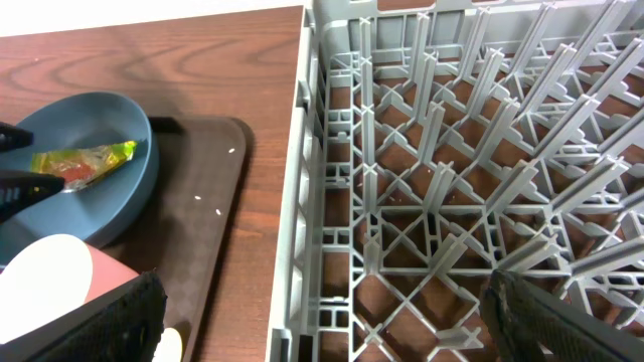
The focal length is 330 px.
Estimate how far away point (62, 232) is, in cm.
34.5
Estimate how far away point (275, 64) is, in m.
0.423
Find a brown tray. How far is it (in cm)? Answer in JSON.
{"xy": [171, 241], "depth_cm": 32.6}
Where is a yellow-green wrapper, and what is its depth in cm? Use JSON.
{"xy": [82, 165], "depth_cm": 35.7}
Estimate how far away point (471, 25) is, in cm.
34.8
